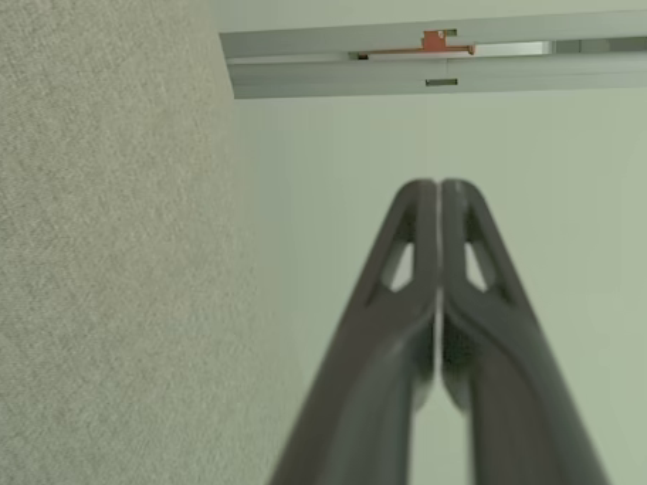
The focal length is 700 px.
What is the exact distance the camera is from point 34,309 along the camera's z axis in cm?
24.0

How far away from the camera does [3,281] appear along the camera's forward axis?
22.5 centimetres

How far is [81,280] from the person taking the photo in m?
0.27

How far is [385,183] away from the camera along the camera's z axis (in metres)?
0.81

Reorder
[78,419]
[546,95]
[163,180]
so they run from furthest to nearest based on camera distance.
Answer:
[546,95], [163,180], [78,419]

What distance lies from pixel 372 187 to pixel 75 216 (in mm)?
583

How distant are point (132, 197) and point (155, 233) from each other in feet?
0.09

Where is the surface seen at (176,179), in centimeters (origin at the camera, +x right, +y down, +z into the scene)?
(-7.0, -3.2, 34.4)

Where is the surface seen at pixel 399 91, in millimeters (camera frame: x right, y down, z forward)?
(84, -167, 744)

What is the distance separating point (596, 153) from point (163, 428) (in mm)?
599

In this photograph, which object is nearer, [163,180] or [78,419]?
[78,419]

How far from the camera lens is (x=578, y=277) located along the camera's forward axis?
86.5 cm

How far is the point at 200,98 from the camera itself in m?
0.38

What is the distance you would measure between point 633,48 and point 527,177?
0.19 meters

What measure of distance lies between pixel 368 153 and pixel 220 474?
1.552 ft

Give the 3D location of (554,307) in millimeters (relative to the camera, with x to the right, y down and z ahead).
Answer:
(304, 85, 895)

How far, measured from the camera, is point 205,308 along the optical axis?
1.233 ft

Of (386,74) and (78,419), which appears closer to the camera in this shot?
(78,419)

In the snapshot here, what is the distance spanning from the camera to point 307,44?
2.409 feet

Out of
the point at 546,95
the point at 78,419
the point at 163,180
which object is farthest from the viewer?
the point at 546,95

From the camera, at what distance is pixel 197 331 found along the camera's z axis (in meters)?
0.37

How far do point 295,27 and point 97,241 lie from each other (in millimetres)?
508

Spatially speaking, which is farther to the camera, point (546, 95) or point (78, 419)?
point (546, 95)
